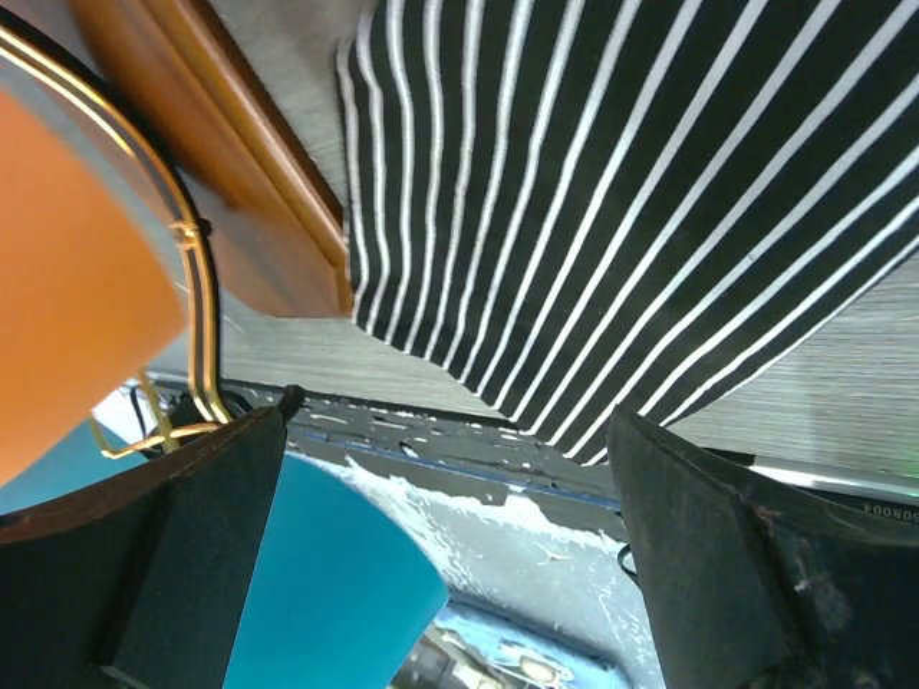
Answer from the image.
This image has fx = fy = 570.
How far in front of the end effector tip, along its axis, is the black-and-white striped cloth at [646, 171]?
about 0.033 metres
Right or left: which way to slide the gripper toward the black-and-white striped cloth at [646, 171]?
right
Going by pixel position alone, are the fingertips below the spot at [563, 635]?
no
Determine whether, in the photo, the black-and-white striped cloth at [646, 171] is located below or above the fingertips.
above
